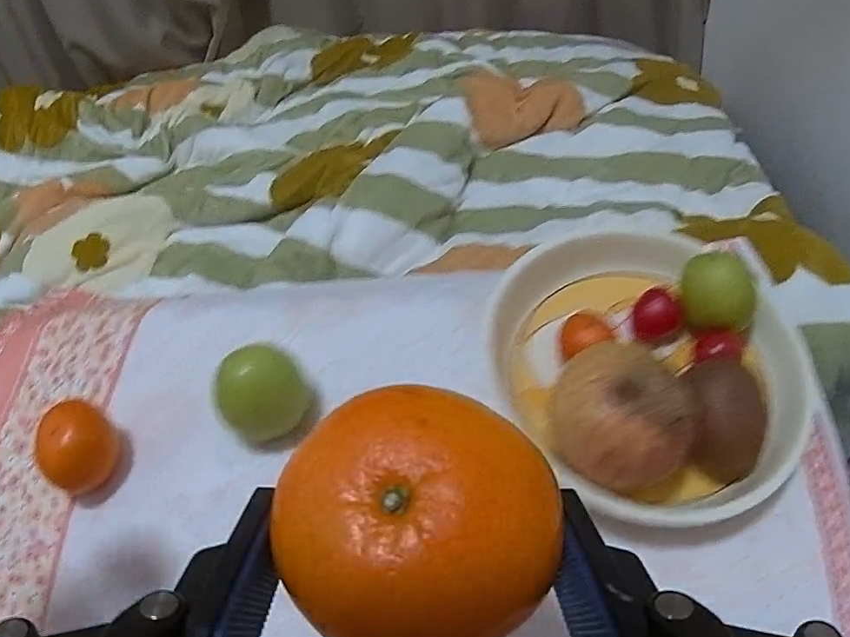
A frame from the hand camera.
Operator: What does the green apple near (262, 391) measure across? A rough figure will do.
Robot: 2 inches wide.
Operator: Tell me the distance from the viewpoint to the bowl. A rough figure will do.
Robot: It's about 13 inches away.
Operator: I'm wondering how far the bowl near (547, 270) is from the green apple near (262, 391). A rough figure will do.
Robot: 7 inches
